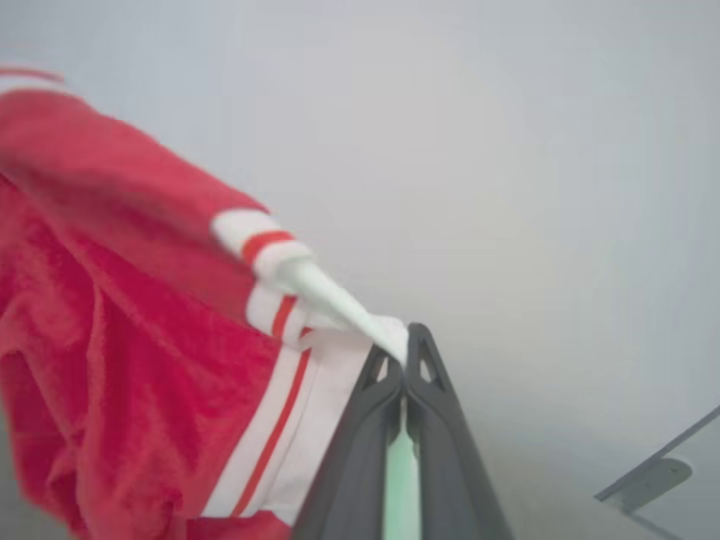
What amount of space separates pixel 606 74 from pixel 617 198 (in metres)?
0.090

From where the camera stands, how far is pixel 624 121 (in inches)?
9.93

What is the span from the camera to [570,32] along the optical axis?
24.9 cm

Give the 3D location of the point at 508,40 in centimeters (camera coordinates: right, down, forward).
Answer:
(10.9, -16.9, 27.1)

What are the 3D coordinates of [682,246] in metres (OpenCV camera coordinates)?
(0.254, -0.020, 0.265)

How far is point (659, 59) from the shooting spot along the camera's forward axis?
0.227 meters

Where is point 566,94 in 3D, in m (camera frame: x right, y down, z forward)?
(0.152, -0.130, 0.265)

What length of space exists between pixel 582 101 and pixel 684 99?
0.064 metres

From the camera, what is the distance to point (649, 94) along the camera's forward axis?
0.237 metres

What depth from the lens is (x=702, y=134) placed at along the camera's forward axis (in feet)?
0.753

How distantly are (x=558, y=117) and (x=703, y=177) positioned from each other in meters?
0.111

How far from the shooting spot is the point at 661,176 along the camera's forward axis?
0.253 m

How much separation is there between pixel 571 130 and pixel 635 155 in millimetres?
50

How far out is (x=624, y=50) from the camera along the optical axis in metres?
0.236

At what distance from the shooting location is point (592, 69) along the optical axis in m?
0.250

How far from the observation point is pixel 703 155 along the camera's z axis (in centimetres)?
23.4
